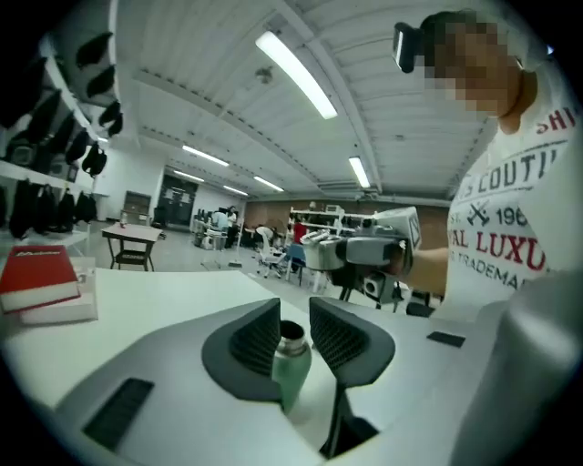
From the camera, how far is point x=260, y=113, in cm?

191.9

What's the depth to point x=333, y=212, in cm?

417.7

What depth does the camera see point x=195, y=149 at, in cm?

263.8

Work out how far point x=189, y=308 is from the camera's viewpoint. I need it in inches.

10.6

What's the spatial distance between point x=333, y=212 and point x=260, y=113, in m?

3.254

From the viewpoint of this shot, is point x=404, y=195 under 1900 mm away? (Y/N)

N.

